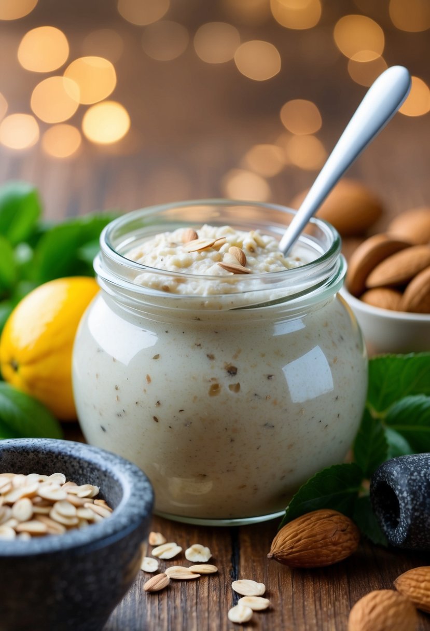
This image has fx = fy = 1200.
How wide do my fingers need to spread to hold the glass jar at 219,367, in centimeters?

8.3

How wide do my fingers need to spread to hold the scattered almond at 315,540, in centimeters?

1.6

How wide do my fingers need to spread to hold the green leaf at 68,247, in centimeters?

2.3

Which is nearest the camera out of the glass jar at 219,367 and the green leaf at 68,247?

glass jar

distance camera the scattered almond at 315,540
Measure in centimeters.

33.5

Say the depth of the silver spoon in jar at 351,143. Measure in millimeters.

358

